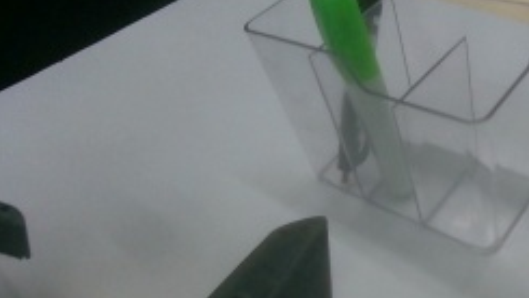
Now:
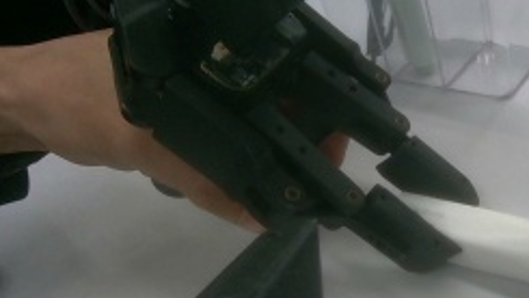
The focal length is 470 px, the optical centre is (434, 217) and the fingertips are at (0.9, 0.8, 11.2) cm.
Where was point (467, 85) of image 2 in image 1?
[448, 226]
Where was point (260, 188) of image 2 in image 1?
out of view
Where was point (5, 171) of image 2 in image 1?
out of view
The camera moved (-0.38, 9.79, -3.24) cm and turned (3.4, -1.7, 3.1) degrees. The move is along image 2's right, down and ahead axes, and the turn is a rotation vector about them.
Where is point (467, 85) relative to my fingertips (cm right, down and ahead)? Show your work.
In image 1: (448, 226)
Lens distortion: small
With the camera's turn undone = (448, 226) rotated by (-3.4, 1.7, -3.1) degrees = (463, 253)
Parallax in y = 253 − 85 = 168 px
Pixels from centre = 253 − 217 = 36 px
Depth = (focal length × move down − pixels from centre × move ahead) ÷ parallax = (470 × 9.79 − 36 × (-3.24)) ÷ 168 = (4601.3 − (-116.64)) ÷ 168 = 4717.94 ÷ 168 = 28.1 cm
Right of the camera = (x − centre x) × depth ÷ focal length = (467 − 434) × 28.1 ÷ 470 = 2.0 cm
Down from the camera = (y − centre y) × depth ÷ focal length = (85 − 217) × 28.1 ÷ 470 = -7.9 cm
From the fingertips = (right, down, depth) − fingertips = (2.0, -7.9, 28.1) − (0.9, 0.8, 11.2) = (1.1, -8.7, 16.9) cm
Between the fingers? no
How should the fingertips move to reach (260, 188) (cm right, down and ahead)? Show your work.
In image 1: out of view, so can't triangulate
Depth by eye ≈ 15.4 cm
Right of the camera = (x − centre x) × depth ÷ focal length = (260 − 434) × 15.4 ÷ 470 = -5.7 cm
Down from the camera = (y − centre y) × depth ÷ focal length = (188 − 217) × 15.4 ÷ 470 = -1.0 cm
From the fingertips = (right, down, depth) − fingertips = (-5.7, -1.0, 15.4) − (0.9, 0.8, 11.2) = (-6.6, -1.8, 4.2) cm
Between the fingers? no
